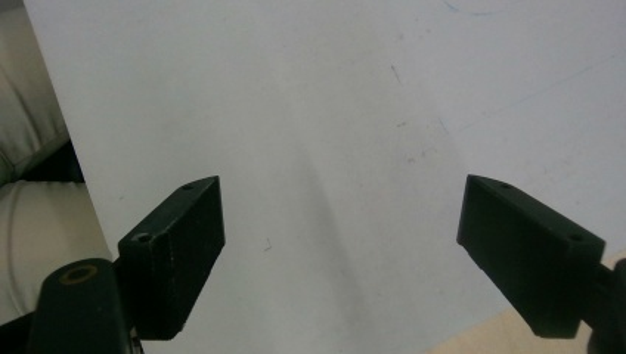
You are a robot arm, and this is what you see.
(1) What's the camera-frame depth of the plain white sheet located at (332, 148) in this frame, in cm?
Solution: 23.0 centimeters
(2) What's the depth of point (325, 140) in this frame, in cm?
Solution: 23.0 centimeters
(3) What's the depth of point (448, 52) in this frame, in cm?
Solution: 24.4 centimeters
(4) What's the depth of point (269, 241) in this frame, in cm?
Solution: 21.8 centimeters
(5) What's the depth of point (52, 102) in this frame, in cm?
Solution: 39.8 centimeters
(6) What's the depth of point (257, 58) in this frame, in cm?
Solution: 24.1 centimeters
